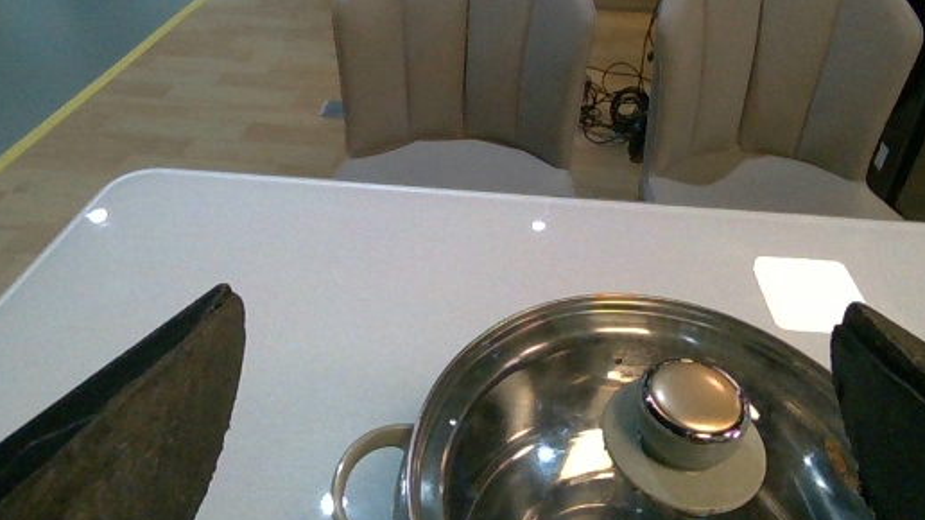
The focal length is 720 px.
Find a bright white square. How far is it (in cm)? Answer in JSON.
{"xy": [807, 291], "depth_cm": 67.3}
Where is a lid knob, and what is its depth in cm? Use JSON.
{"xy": [692, 406], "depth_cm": 30.2}
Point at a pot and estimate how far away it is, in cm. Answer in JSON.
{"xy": [735, 486], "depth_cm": 29.4}
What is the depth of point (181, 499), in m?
0.084
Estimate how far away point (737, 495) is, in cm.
29.1
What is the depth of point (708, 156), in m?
1.450
